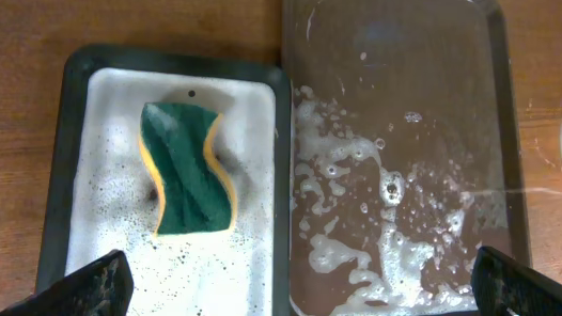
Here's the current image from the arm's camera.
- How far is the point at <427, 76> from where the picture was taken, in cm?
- 41.0 cm.
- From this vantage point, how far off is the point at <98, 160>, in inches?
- 12.4 in.
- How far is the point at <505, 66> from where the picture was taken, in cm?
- 43.1 cm.
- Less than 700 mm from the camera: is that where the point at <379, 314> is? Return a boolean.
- True
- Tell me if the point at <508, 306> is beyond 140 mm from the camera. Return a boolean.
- False
